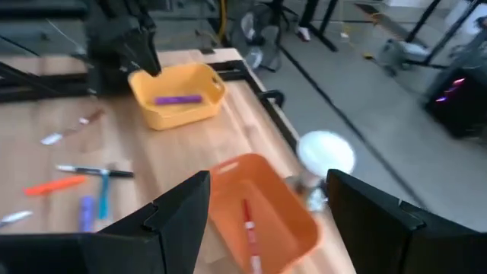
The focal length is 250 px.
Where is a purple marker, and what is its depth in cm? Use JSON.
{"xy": [195, 98], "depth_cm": 66.5}
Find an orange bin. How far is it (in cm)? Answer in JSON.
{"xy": [246, 179], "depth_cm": 52.1}
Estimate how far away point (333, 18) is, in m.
3.66
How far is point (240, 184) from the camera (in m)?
0.52
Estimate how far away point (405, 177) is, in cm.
183.2
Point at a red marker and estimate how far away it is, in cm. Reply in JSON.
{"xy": [247, 217], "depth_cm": 46.7}
